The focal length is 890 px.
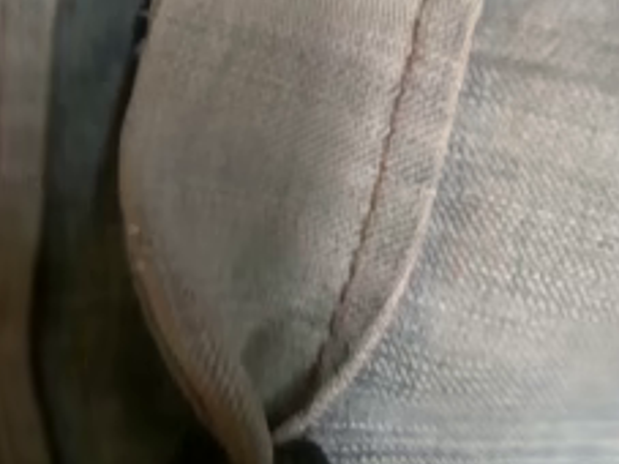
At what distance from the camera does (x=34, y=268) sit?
112 mm

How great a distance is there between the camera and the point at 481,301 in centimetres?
13.0

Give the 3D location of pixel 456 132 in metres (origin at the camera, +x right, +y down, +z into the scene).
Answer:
(0.021, -0.014, 0.127)

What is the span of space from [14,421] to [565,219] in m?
0.082

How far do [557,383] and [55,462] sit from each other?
0.072 metres

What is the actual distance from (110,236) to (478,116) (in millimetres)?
55

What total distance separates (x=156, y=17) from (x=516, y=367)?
7.1 centimetres

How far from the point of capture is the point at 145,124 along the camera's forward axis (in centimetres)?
11.6

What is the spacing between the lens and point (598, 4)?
5.14 inches

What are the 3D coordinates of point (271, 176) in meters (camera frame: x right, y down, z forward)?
(-0.005, -0.008, 0.122)

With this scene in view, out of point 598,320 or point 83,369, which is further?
point 598,320

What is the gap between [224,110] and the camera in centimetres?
11.9

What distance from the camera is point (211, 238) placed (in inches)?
4.76

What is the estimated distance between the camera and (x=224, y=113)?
11.9cm

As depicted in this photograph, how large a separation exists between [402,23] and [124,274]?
52 mm

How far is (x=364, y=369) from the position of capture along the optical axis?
12.6 cm

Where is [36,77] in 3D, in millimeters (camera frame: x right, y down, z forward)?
(-35, -20, 111)

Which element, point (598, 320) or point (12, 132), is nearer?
point (12, 132)

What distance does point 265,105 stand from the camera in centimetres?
12.0
